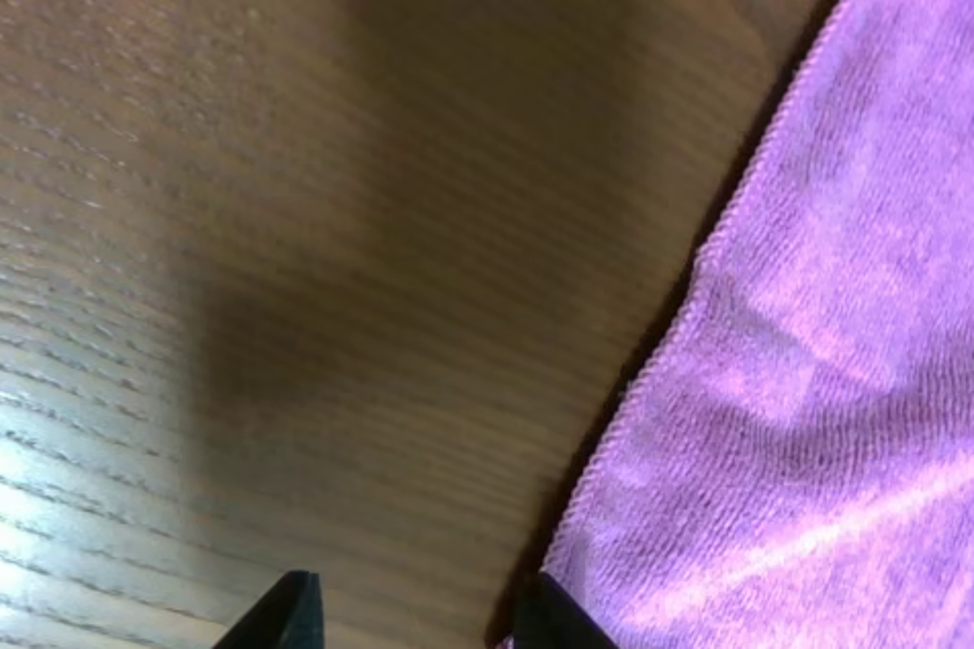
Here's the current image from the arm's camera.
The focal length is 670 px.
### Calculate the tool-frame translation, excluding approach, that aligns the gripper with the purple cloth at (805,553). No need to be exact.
right by 11 cm, then down by 5 cm

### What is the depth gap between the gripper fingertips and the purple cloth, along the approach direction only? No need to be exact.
7 cm

